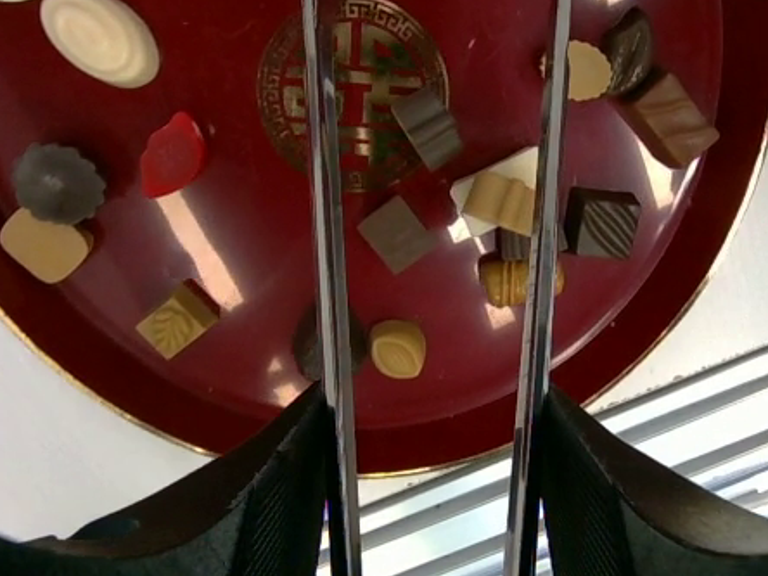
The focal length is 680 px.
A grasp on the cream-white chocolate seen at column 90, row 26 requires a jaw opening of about 2.6 cm.
